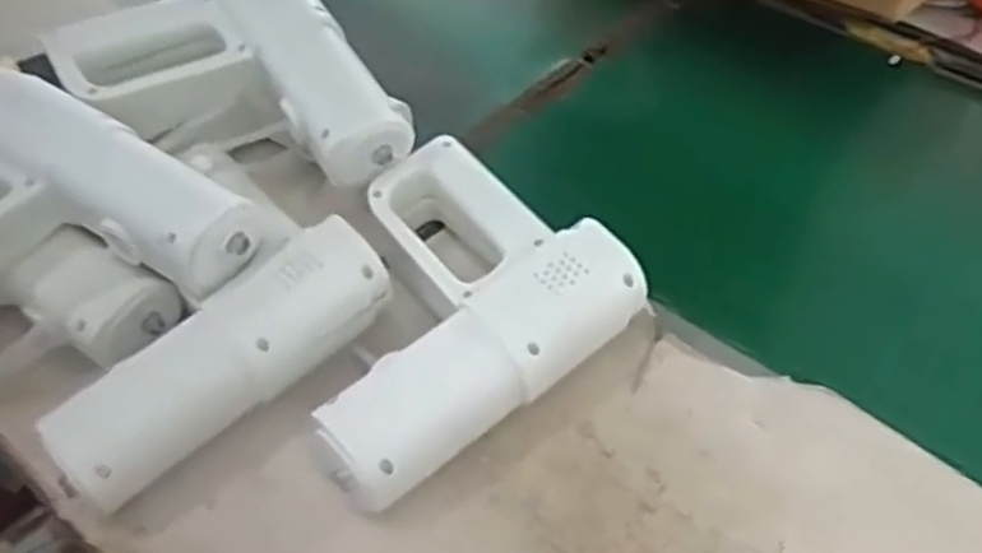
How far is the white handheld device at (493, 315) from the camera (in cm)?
57.5
